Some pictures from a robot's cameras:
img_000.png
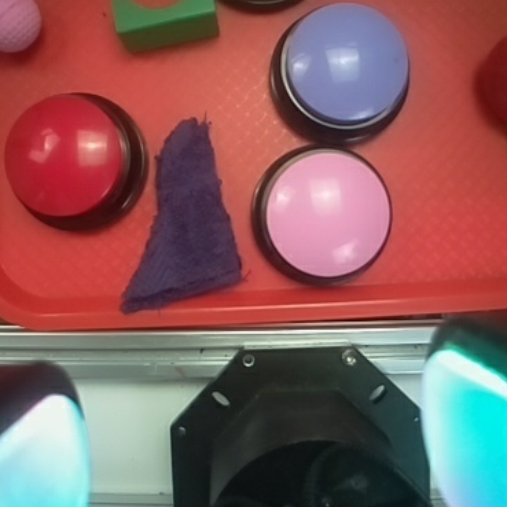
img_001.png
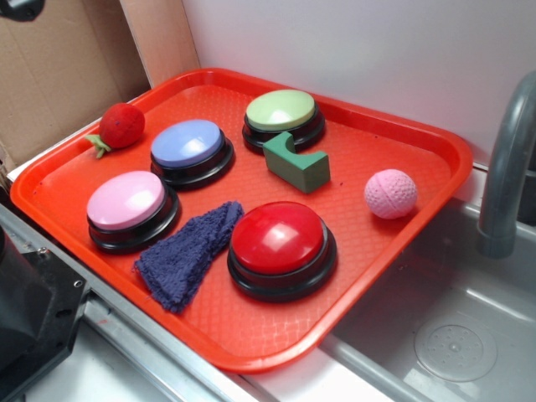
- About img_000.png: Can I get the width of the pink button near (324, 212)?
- roughly 7.8cm
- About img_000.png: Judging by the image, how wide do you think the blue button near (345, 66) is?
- roughly 7.3cm
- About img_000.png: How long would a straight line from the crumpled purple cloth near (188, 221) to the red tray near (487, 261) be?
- roughly 19.1cm
